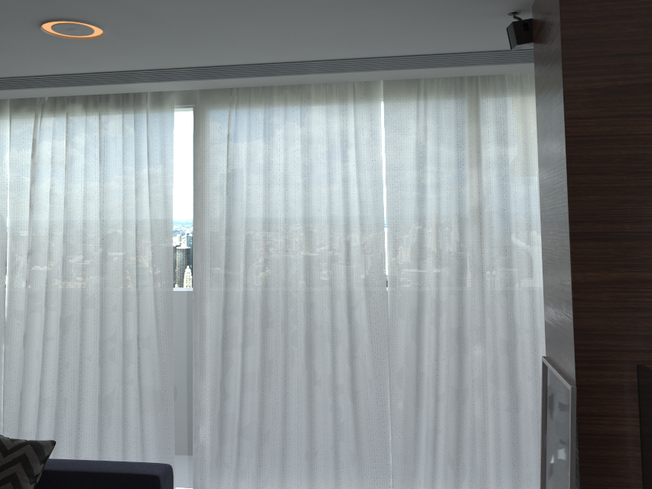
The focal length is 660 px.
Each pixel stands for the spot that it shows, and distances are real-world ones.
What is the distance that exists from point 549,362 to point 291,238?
1850mm

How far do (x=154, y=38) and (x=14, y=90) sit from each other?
4.79ft

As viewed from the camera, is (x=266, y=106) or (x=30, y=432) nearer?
(x=266, y=106)

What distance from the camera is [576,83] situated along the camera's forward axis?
2.00 metres

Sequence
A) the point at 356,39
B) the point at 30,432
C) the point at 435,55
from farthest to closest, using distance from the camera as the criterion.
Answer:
the point at 30,432, the point at 435,55, the point at 356,39

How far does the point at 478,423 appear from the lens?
372cm

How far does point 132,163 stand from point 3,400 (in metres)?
1.68

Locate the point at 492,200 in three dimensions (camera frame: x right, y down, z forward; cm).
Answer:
(95, -25, 373)

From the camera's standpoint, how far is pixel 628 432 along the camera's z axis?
6.58ft

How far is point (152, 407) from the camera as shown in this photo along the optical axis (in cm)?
407

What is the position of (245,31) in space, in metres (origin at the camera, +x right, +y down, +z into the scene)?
(-0.35, -0.92, 2.77)

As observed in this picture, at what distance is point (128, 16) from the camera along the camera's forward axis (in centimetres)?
256

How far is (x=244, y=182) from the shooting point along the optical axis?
155 inches

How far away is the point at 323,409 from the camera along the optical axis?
3.88m

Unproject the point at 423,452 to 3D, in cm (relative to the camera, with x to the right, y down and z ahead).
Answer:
(54, 115, 378)

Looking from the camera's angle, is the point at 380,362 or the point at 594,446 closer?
the point at 594,446

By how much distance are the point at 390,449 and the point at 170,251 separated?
1.73m

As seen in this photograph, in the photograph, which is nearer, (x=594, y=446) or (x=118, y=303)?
(x=594, y=446)

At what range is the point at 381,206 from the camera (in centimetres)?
378

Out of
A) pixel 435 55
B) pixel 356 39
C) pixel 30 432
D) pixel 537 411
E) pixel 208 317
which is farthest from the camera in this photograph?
pixel 30 432

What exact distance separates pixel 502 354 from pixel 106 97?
2837 millimetres

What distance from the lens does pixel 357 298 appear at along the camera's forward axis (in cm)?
383

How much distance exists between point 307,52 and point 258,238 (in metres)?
1.25
